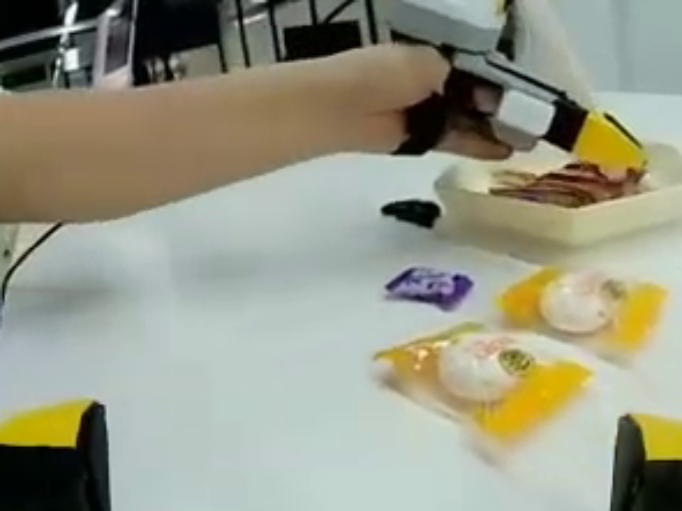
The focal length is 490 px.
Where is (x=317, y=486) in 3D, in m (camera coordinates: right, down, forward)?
(-0.008, 0.079, 0.152)

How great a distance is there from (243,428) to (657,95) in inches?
40.16

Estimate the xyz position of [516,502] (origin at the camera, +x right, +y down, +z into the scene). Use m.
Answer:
(0.053, 0.078, 0.130)

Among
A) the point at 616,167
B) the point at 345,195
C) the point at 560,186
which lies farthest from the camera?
the point at 345,195

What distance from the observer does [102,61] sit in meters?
0.96

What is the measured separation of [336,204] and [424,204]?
0.10 m

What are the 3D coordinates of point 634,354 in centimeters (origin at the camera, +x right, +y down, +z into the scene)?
(12.2, 4.6, 17.6)

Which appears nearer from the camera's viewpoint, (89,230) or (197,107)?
(197,107)

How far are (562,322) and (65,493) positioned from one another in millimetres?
194

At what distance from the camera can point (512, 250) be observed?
29.6 cm

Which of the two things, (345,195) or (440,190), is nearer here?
(440,190)

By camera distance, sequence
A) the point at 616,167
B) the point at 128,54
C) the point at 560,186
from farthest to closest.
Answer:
the point at 128,54 > the point at 560,186 > the point at 616,167

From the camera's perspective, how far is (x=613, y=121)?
25.2 centimetres

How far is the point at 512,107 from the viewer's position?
0.829 feet

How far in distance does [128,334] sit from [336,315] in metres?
0.12

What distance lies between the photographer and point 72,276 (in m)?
0.37

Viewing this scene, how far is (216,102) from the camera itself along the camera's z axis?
0.28m

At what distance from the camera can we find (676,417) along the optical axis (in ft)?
0.45

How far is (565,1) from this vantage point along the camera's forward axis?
2116 millimetres

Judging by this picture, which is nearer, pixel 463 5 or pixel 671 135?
pixel 463 5

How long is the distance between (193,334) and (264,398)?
79mm

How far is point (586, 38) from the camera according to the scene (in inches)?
83.41

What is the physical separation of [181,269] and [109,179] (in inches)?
3.90
